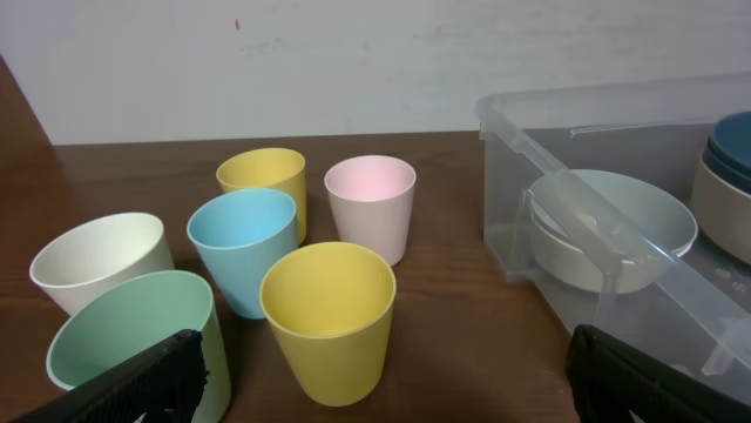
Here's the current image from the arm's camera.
Suppose a robot must pull the green cup located at (160, 304), not push it, so it lines up with the image centre. Which side of the green cup located at (160, 304) should the gripper hold, right or left?
Options: left | right
-> right
With x increasing toward the image's left edge, which of the yellow cup located at (330, 283) or the green cup located at (160, 304) has the larger x?
Options: the green cup | the yellow cup
-> the green cup
Which way does the container located at (629, 129) travel if it's shoved inward, toward the photo's middle, right or left?
Options: right | left
-> left
If this photo were flipped left to right, which half would the part of the container located at (629, 129) appear in, right or left?
Options: right | left
-> left
